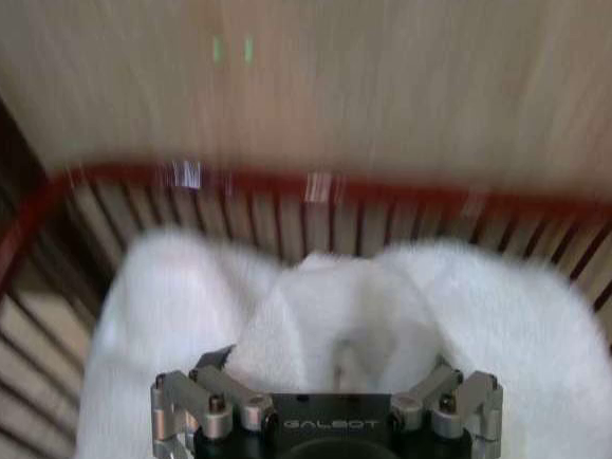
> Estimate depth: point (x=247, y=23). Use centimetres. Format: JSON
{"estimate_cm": 18.6}
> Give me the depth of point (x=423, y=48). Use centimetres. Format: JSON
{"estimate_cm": 18.3}
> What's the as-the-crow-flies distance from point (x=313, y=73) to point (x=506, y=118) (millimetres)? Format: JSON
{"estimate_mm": 111}
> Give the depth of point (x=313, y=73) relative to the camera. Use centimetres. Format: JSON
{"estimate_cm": 19.6}
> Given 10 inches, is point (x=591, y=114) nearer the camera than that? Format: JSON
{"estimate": true}
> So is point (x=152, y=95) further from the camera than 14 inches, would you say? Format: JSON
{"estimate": false}
